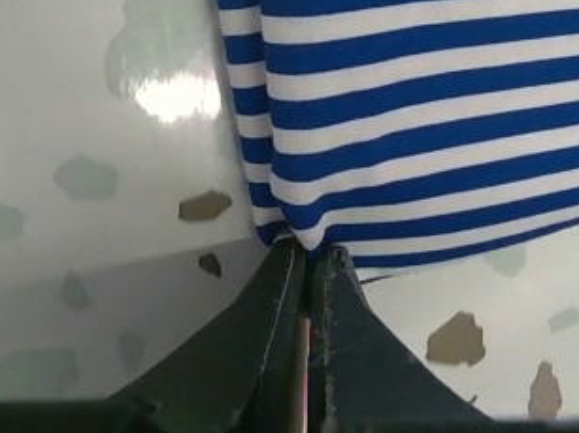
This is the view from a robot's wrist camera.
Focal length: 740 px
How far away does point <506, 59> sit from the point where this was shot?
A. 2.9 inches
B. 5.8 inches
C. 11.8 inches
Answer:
B
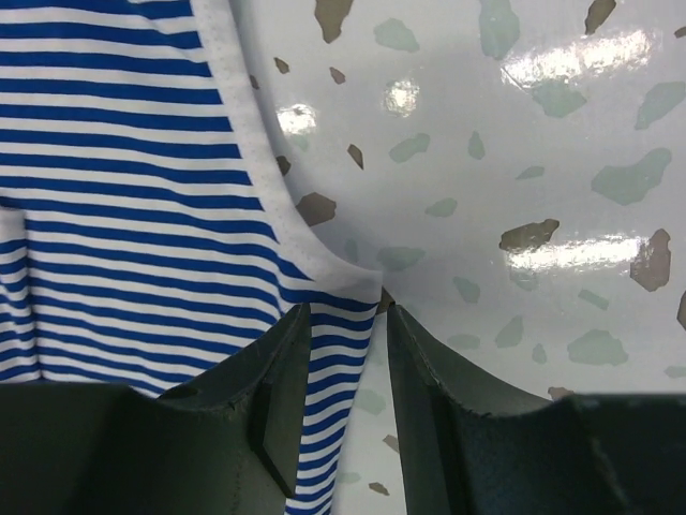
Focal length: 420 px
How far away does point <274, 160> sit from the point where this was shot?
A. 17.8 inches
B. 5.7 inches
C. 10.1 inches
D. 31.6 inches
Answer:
B
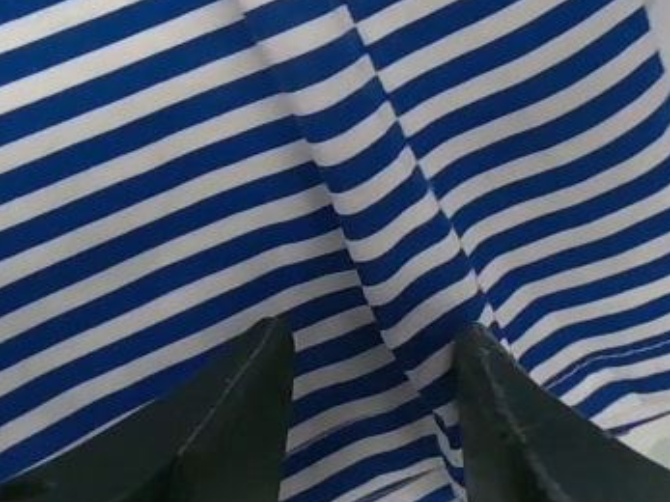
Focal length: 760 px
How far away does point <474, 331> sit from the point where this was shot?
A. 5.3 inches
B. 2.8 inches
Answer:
A
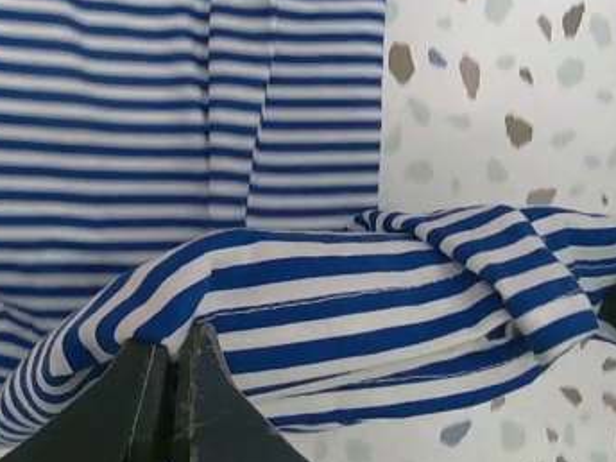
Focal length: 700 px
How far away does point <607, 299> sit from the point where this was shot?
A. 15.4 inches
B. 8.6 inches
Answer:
B
